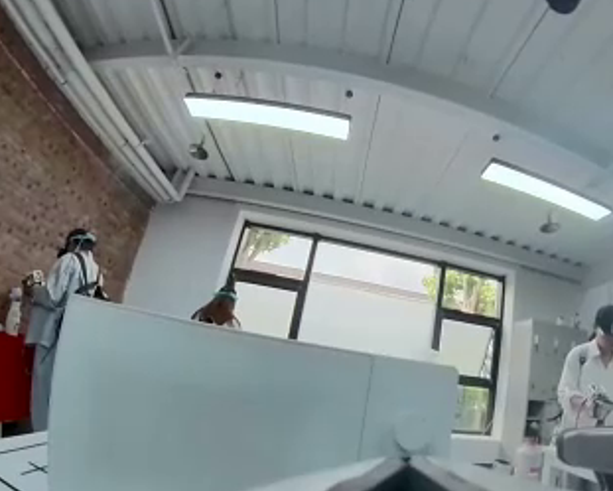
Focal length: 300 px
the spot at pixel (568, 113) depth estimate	1.50 meters
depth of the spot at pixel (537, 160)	1.97 meters
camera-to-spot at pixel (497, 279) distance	3.36 meters
